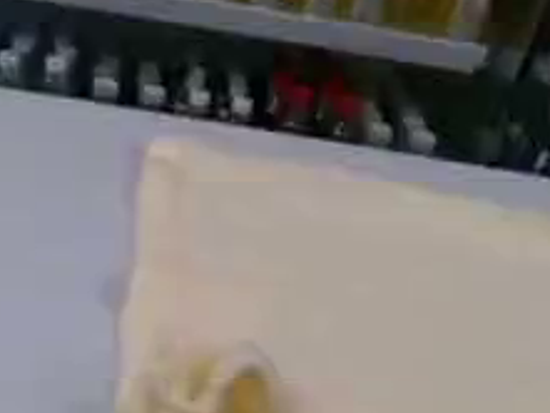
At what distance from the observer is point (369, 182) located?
482 millimetres

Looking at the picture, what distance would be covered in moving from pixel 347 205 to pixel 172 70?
1.032 meters

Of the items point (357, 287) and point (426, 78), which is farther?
point (426, 78)

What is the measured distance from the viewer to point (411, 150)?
137.1 cm

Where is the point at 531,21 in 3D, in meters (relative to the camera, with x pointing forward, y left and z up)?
(1.252, -0.342, 0.251)

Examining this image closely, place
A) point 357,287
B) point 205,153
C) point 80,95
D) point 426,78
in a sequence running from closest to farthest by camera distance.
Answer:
point 357,287 < point 205,153 < point 80,95 < point 426,78

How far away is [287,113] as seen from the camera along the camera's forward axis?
52.03 inches

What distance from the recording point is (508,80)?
1282 mm

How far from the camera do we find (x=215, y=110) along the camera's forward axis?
4.334ft

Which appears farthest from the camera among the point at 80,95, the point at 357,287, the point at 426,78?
the point at 426,78

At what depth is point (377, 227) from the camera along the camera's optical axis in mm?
434

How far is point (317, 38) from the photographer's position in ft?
4.158

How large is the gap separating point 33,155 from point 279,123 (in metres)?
0.926

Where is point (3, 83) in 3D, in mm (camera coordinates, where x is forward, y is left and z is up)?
(1224, 414, 190)

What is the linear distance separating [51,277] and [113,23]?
1.201 metres

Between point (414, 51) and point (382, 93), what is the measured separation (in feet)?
0.788

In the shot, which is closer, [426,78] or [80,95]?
[80,95]

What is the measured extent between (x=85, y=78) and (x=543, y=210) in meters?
0.954

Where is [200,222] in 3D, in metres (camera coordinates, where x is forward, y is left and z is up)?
(0.391, 0.036, -0.008)

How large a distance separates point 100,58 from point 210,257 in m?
1.082

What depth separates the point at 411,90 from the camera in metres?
1.539

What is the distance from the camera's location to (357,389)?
0.971 ft
